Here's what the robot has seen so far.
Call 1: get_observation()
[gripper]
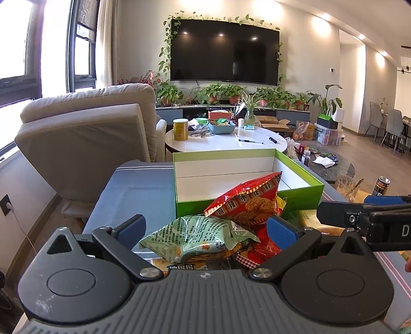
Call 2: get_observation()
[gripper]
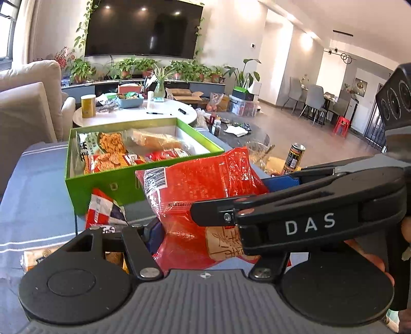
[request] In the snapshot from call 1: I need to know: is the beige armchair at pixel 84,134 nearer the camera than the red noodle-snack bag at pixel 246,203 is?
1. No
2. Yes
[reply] 1
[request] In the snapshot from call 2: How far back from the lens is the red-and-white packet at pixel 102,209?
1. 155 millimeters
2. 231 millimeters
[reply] 2
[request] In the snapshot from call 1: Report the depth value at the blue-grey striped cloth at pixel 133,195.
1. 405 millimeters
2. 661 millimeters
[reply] 1
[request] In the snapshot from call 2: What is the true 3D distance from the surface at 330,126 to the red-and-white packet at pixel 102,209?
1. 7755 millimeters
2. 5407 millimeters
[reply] 2
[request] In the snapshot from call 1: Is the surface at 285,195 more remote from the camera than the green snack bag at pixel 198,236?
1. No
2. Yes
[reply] 2
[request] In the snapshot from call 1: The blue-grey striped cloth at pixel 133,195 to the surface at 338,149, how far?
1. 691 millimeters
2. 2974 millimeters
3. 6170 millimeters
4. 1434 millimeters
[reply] 2
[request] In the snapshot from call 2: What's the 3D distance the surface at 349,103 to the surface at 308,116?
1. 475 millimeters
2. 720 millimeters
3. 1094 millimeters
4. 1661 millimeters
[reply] 4
